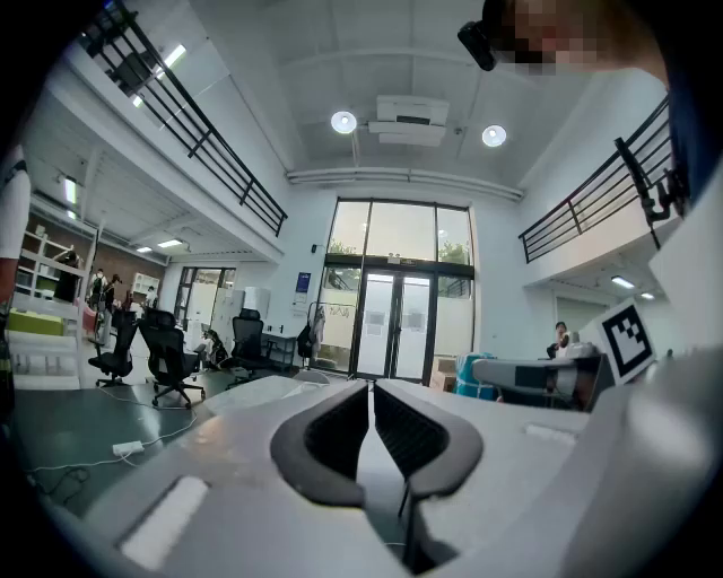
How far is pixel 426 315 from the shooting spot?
3347mm

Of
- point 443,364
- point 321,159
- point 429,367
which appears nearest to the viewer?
point 443,364

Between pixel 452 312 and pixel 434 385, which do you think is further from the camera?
pixel 452 312

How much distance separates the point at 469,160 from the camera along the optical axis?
328.1 centimetres

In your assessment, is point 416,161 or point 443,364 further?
point 416,161

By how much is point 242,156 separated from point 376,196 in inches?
120.34

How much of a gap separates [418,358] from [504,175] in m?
5.23

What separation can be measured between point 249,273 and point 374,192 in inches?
142.35

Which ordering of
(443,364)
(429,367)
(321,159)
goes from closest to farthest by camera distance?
(443,364) → (429,367) → (321,159)

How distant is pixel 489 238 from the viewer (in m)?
3.22

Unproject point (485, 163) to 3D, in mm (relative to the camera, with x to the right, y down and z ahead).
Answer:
(3008, -3371, 3183)

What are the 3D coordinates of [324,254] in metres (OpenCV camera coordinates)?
(-0.929, -0.885, 3.626)

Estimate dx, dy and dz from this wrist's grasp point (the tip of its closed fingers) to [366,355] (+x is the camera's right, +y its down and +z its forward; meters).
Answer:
(-0.020, 1.154, 3.192)

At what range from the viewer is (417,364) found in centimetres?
318.6

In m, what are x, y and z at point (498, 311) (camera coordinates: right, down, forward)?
(2.655, 0.327, 2.945)

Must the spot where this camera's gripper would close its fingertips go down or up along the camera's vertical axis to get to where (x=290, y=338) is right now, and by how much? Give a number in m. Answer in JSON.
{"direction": "down", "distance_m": 0.758}

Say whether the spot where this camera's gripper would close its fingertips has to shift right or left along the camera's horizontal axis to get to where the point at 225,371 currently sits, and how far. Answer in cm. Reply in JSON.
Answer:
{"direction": "left", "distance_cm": 235.3}

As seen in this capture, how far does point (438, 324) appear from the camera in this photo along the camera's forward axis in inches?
129.85

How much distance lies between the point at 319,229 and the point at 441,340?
3.55 m

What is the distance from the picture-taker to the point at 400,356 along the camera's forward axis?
3242mm

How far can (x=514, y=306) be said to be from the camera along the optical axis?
291.2 cm

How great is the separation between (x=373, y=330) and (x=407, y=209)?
296.8cm

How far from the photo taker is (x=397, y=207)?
388.5 cm

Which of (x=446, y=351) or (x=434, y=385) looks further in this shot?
(x=446, y=351)

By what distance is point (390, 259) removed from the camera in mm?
3566

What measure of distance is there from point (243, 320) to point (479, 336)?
4.07m

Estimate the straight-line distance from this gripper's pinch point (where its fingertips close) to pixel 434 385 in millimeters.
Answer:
3276
